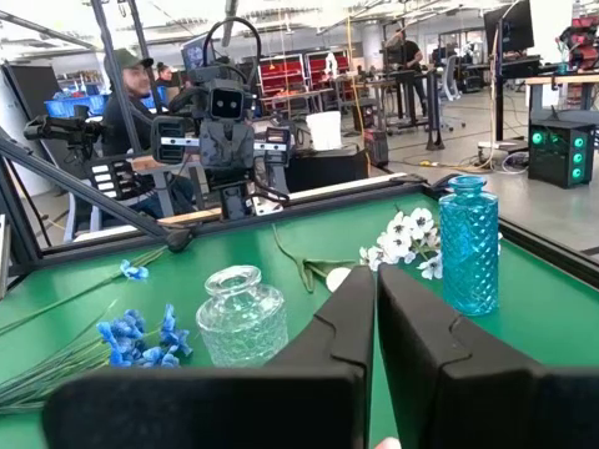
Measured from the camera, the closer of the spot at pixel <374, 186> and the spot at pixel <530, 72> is the spot at pixel <374, 186>.
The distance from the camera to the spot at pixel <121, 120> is 210cm.
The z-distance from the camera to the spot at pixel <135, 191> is 213cm.
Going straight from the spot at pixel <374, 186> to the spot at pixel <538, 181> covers 308cm.
